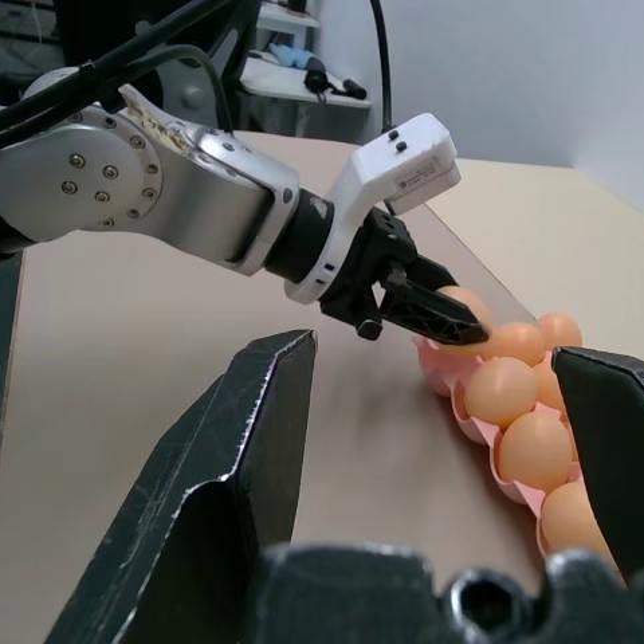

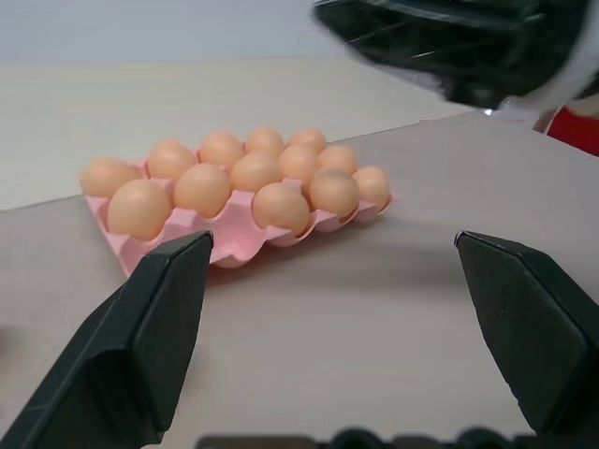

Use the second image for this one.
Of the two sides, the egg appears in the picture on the left.
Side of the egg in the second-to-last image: right.
